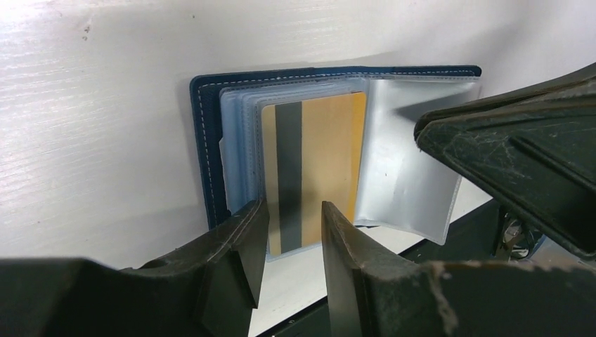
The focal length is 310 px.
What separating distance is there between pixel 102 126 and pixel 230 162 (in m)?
0.051

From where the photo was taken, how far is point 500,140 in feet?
0.395

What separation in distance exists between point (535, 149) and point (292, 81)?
4.09 inches

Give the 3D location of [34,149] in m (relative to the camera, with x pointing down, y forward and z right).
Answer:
(-0.008, 0.106, -0.094)

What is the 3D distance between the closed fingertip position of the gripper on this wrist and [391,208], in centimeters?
7.6

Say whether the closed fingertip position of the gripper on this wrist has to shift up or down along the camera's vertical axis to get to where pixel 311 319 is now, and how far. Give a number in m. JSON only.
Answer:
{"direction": "down", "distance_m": 0.094}

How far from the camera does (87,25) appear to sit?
100 mm

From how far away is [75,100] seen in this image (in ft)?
0.350

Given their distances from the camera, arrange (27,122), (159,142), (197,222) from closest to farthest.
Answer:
(27,122) < (159,142) < (197,222)

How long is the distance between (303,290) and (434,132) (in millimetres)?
140

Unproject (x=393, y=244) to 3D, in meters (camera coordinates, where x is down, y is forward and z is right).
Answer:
(0.058, 0.245, 0.074)

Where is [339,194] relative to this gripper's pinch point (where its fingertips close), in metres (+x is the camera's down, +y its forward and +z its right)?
(-0.004, 0.019, 0.025)

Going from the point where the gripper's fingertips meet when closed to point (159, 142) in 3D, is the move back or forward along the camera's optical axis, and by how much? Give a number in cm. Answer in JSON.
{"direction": "back", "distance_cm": 2.3}

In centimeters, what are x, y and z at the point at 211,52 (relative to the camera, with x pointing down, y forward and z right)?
(-4.8, 12.3, -3.7)

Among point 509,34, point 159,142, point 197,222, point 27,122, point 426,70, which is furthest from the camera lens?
point 509,34

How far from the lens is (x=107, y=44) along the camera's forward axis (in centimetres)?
10.5

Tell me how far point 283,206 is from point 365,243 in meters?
0.072

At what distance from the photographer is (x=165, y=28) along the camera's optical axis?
112 millimetres

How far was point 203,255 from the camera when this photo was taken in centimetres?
7.9

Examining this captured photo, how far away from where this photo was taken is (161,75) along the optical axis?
0.117 metres

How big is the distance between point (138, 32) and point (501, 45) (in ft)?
0.756

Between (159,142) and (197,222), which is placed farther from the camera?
(197,222)

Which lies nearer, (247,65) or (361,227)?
(247,65)

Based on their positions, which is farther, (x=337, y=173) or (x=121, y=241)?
(x=337, y=173)

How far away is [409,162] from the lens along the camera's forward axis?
0.579ft

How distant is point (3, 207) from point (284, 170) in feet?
0.350

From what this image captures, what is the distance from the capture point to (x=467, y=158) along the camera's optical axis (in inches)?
5.00
